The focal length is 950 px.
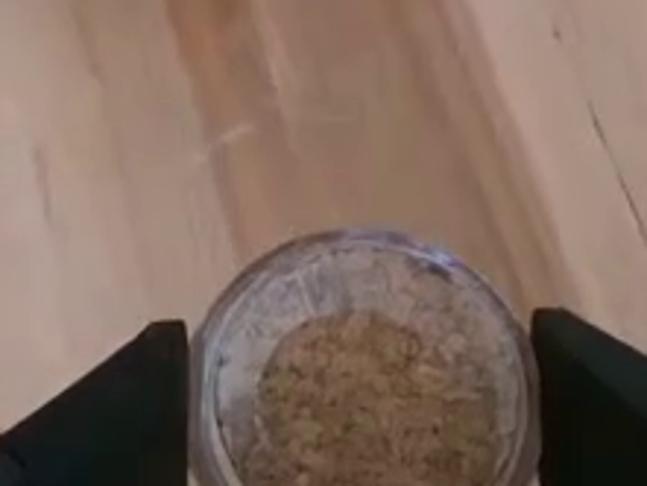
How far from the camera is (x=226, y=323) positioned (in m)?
0.096

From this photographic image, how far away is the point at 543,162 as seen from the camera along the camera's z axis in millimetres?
164

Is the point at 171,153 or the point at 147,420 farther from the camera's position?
the point at 171,153

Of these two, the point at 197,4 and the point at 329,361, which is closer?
the point at 329,361

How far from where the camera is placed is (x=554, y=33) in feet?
0.558

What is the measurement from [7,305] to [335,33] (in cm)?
7.4

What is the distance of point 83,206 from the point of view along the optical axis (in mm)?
161

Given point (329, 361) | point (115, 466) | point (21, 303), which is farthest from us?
point (21, 303)

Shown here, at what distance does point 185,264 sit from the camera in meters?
0.159

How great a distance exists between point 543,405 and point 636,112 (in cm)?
8.3

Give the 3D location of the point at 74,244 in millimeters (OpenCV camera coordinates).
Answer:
(-42, 0, 160)

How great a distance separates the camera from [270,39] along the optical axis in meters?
0.169

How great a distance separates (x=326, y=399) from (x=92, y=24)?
104mm

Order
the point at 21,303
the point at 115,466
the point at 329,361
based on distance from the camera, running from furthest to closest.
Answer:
the point at 21,303
the point at 329,361
the point at 115,466

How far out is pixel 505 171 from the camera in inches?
6.44

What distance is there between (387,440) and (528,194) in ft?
0.266

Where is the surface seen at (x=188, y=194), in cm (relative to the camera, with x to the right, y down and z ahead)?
(-2.3, -0.8, 16.2)

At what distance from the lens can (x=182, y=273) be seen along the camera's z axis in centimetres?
15.9

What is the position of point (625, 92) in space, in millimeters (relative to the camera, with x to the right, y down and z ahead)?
(53, -27, 167)

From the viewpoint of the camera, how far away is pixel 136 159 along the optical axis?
0.536ft

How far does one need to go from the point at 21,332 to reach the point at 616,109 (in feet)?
0.355

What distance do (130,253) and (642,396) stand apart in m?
0.097
